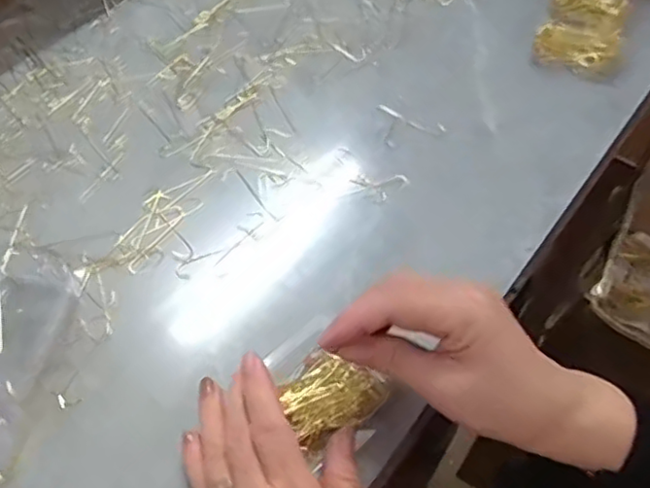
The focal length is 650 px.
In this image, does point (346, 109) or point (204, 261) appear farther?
point (346, 109)

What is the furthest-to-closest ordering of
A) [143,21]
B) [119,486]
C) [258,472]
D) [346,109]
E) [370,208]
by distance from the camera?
[143,21] → [346,109] → [370,208] → [119,486] → [258,472]

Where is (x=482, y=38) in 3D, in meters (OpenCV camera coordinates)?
(0.151, -0.199, 0.648)

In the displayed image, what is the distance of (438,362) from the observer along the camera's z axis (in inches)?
12.89

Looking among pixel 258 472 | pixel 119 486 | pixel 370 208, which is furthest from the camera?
pixel 370 208

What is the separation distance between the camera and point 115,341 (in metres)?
0.404

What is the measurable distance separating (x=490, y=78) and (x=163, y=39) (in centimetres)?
30.5

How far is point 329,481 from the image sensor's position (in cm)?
32.4

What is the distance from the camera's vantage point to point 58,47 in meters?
0.598

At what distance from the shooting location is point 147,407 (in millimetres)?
379

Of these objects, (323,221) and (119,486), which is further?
(323,221)

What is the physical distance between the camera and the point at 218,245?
0.458 metres

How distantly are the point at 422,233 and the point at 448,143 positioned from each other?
10.4 centimetres

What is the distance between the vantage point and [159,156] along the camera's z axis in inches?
20.04

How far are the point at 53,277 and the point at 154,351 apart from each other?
9.4 cm

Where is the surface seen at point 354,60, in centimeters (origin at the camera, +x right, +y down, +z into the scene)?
(2.6, -16.9, 60.6)

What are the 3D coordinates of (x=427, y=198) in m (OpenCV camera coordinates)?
(0.077, -0.034, 0.500)

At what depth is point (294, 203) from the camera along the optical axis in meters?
0.489

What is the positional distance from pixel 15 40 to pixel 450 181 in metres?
0.429

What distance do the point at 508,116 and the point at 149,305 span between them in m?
0.341

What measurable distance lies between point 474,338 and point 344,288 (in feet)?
0.432

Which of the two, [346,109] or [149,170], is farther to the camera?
[346,109]

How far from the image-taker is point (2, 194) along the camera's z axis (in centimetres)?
46.9
